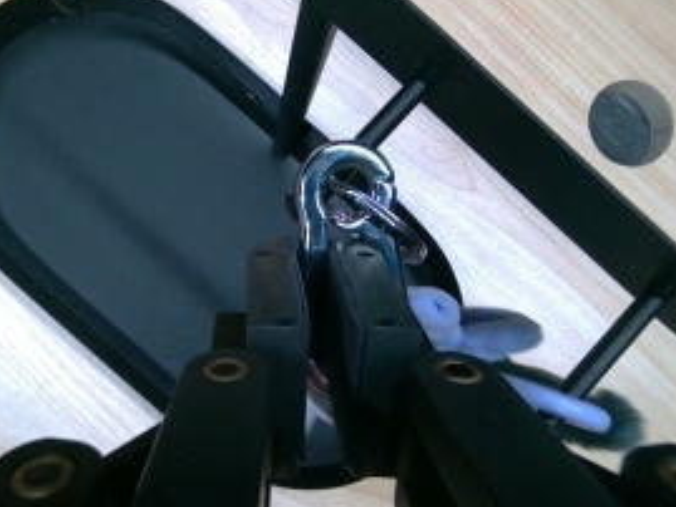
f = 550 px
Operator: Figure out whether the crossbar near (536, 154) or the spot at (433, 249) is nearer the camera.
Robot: the crossbar near (536, 154)
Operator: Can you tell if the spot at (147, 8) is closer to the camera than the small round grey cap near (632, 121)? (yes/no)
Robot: yes
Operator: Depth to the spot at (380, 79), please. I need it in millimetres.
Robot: 310 mm
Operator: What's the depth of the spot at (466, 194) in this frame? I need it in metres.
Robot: 0.314 m
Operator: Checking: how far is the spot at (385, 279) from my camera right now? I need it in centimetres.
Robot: 9.3 cm
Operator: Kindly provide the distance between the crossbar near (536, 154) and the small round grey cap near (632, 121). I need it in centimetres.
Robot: 25.7 cm
